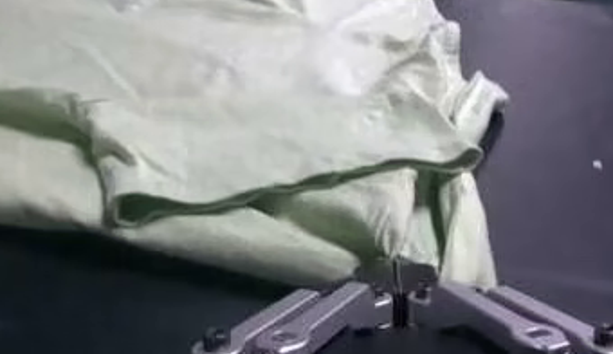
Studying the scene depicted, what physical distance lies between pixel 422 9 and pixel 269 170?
0.857 ft

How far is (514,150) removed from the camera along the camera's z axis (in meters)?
0.343

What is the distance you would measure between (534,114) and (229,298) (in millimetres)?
234

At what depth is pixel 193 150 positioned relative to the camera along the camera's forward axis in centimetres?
28.7

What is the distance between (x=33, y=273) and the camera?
0.851ft

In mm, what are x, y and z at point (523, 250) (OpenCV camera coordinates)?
(102, 34, 273)

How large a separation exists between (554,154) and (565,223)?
0.065 m

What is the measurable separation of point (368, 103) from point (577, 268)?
13.4 centimetres

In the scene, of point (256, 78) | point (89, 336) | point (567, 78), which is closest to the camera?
point (89, 336)

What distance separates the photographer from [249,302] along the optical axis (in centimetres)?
26.6

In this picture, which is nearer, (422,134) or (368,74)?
(422,134)

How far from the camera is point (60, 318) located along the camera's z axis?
240 millimetres

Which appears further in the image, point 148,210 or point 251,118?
point 251,118

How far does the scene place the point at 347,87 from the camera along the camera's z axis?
0.347 m

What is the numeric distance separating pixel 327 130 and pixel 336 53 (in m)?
0.107

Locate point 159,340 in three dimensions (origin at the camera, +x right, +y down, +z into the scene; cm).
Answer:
(-5.4, 6.0, 23.2)

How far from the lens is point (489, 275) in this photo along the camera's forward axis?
0.258 metres

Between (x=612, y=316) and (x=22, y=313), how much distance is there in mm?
236

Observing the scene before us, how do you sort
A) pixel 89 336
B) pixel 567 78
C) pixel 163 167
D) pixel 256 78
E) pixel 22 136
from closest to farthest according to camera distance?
pixel 89 336 → pixel 163 167 → pixel 22 136 → pixel 256 78 → pixel 567 78

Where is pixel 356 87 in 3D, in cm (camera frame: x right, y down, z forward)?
(3.0, -5.3, 34.9)

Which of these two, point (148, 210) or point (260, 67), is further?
point (260, 67)

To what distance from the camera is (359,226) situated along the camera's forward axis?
258 millimetres

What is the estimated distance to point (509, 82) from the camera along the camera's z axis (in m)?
0.416
